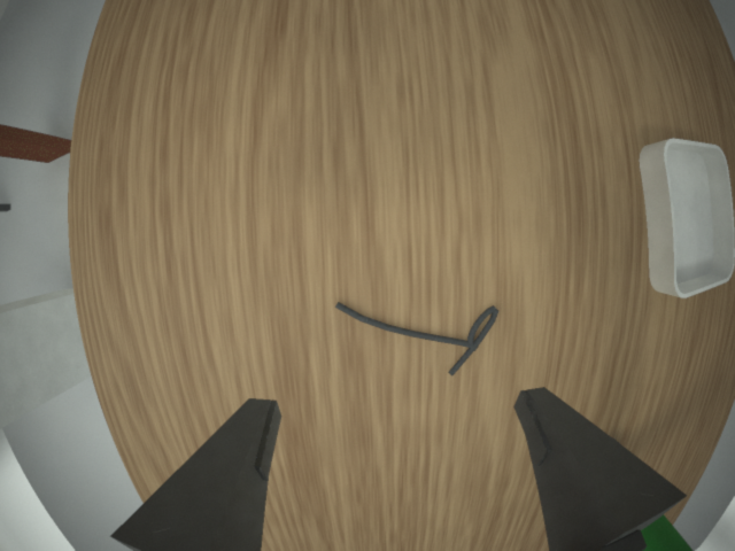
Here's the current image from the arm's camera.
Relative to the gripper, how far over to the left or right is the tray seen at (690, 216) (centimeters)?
right: 35.5 centimetres
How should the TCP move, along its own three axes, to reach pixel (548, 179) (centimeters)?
right: 14.4 centimetres, up: 4.2 centimetres, forward: 18.1 centimetres
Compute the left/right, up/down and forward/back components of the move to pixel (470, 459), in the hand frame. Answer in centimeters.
right: 9.2 centimetres, down: 20.9 centimetres, forward: 9.1 centimetres
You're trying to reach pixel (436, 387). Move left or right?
right
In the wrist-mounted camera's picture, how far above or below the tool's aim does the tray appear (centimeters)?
up: 3.3 centimetres
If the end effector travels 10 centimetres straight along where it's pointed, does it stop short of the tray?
yep
